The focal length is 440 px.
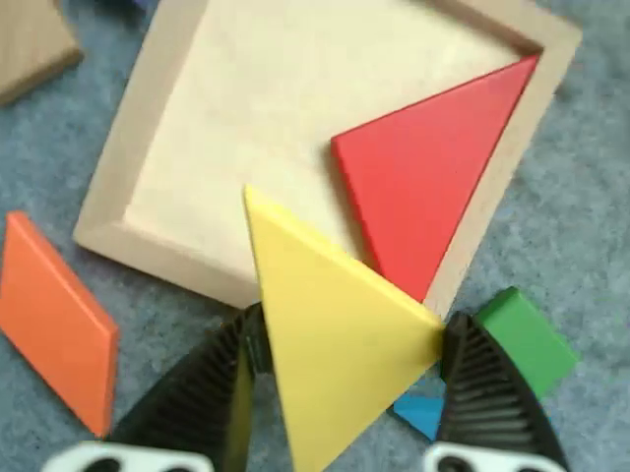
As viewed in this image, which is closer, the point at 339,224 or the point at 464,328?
the point at 464,328

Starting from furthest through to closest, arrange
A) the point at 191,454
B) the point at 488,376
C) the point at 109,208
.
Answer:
the point at 109,208 → the point at 488,376 → the point at 191,454

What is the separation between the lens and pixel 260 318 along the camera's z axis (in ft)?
0.376

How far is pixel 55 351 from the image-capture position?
0.460ft

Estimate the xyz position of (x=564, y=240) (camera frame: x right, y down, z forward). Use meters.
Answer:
(0.083, 0.001, 0.156)

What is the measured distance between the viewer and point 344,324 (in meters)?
0.107

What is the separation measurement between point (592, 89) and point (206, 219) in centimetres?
13.6

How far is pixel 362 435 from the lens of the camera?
161 millimetres

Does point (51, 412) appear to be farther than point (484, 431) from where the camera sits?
Yes

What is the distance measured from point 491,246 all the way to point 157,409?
4.64 inches

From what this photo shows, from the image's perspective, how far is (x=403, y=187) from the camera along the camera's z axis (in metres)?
0.141

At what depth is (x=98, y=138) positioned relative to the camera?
0.143 m

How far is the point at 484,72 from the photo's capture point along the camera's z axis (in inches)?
5.66

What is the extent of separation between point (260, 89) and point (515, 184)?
0.299ft

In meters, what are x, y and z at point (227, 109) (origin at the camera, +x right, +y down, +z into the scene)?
(-0.031, -0.040, 0.141)

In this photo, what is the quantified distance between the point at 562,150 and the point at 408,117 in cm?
5.7

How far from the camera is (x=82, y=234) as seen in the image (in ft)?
0.452

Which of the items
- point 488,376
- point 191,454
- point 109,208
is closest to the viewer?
point 191,454

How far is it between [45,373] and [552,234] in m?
0.174

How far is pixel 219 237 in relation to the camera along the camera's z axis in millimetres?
145

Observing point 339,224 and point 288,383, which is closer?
point 288,383

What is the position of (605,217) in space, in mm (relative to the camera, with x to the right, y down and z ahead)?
(98, -7, 156)
